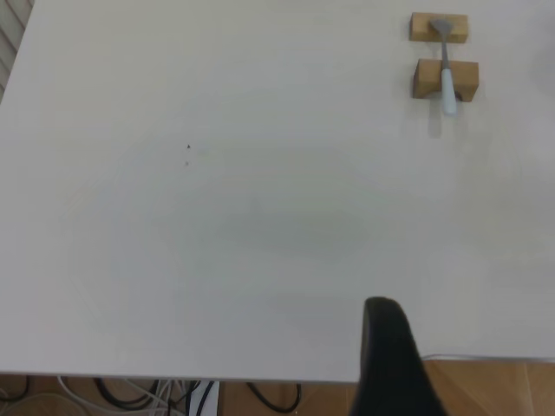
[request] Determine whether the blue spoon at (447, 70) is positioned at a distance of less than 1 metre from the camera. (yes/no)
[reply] yes
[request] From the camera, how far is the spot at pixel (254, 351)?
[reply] 0.463 metres
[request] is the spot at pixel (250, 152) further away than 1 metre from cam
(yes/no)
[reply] no
